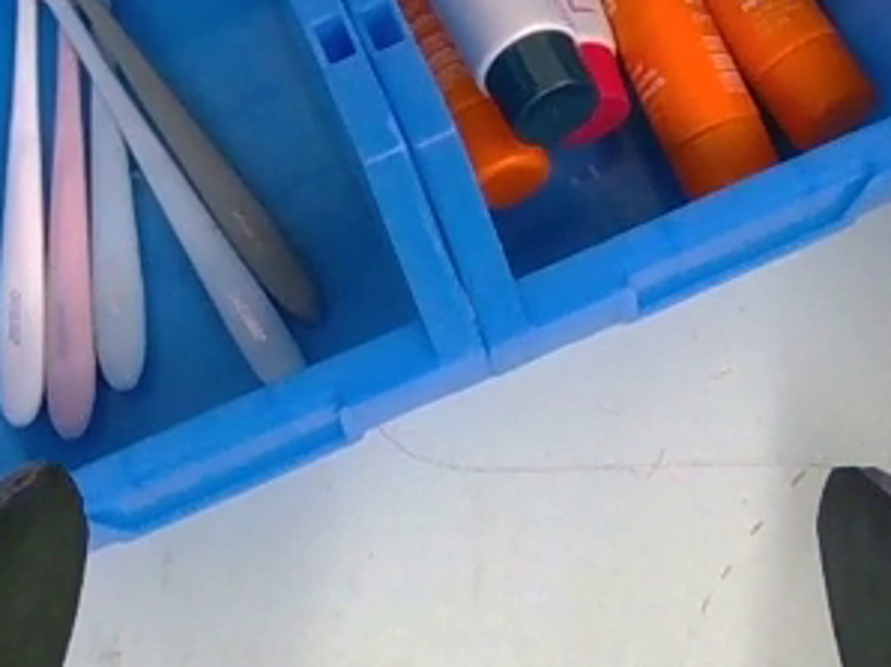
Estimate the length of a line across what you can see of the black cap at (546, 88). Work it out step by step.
Actual size ≈ 3.0 cm
Edge pixels: (515, 40), (574, 130)
Size in pixels = √((574 − 515)² + (130 − 40)²) = 108 px
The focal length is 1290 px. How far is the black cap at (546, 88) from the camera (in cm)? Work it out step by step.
Depth = focal length × actual size / size in pixels = 1290 × 3.0 / 108 = 35.8 cm
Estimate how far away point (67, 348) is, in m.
0.388
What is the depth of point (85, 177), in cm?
40.7
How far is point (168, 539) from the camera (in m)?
0.386
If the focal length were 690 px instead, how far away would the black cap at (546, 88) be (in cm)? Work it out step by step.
Depth = focal length × actual size / size in pixels = 690 × 3.0 / 108 = 19.2 cm
